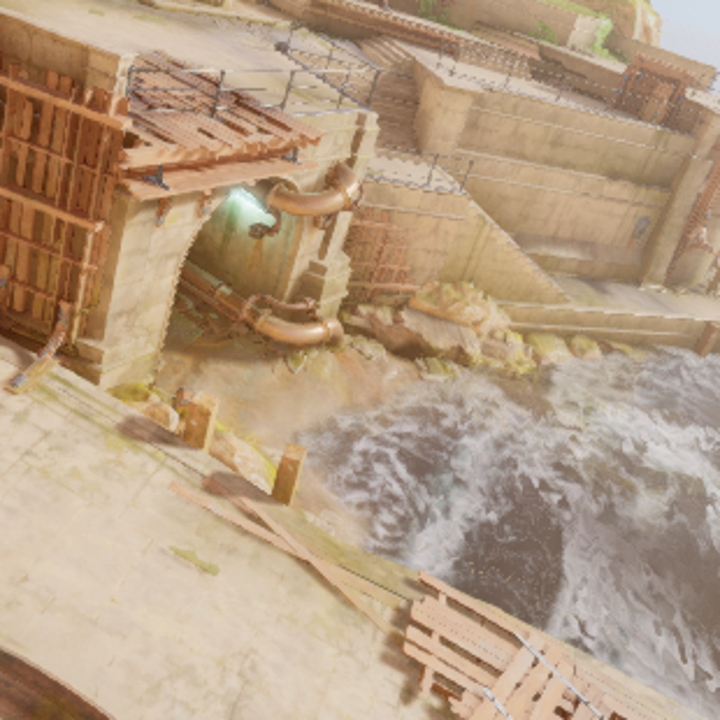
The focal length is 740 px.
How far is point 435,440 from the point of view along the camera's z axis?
19.8m

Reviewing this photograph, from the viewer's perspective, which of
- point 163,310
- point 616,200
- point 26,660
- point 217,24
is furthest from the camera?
point 616,200

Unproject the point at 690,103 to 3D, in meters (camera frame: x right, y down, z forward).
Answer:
(12.36, -9.62, 26.04)

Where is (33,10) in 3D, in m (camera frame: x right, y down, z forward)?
(-7.45, -8.04, 16.26)

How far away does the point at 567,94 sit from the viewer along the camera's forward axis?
26.3 metres

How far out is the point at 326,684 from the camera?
11604 mm

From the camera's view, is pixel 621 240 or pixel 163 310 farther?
pixel 621 240

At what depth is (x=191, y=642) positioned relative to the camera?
1110 centimetres

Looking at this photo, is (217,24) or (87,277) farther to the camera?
(217,24)

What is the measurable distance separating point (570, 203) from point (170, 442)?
17.6 meters

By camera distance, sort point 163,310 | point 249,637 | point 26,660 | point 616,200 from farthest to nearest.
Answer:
point 616,200 > point 163,310 > point 249,637 > point 26,660

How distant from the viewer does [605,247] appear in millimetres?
27289

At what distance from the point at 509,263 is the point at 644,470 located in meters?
7.06

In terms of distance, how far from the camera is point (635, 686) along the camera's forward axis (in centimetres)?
1447

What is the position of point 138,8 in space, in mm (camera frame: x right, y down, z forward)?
(-6144, -9812, 19594)

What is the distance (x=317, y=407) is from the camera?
18867mm

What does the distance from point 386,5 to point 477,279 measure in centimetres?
1150

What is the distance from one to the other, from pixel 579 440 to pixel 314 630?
11876 mm

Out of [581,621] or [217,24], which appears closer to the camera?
[581,621]

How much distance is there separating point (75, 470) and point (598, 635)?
11.1 m

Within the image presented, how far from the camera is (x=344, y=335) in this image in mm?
21107

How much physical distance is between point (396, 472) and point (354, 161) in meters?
7.62

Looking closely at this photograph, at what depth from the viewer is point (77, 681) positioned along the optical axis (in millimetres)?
10035
